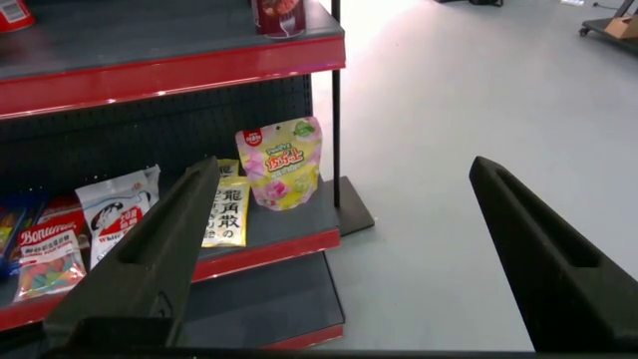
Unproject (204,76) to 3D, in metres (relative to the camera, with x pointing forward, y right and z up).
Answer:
(0.394, -0.138, 0.126)

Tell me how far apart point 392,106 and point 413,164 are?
1.507 ft

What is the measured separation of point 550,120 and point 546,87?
0.343 meters

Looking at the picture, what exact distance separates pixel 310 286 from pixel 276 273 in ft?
0.398

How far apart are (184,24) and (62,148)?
0.514 m

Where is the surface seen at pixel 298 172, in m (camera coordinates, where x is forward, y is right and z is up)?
(0.707, -0.046, 0.020)

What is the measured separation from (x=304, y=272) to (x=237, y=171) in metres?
0.453

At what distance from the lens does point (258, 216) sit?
74.3cm

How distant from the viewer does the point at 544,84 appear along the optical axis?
204.7cm

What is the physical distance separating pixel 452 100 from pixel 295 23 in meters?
1.735

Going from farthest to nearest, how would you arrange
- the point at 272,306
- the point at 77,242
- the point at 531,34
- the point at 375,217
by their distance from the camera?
the point at 531,34 > the point at 375,217 > the point at 272,306 > the point at 77,242

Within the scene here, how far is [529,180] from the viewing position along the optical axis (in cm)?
151.3

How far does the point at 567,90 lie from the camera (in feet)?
6.598

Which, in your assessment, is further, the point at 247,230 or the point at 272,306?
the point at 272,306

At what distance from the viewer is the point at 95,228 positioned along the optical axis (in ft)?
2.240

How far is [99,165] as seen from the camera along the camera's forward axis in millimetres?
800

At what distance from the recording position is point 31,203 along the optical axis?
759 mm

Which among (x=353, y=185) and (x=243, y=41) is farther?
(x=353, y=185)

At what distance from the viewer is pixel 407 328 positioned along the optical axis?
3.460 feet

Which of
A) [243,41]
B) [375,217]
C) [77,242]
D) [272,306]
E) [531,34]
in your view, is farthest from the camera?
[531,34]

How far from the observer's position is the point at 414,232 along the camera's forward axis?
4.284 feet

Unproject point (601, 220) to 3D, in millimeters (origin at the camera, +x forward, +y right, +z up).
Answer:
(1360, 1149, -159)

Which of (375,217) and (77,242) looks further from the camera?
(375,217)
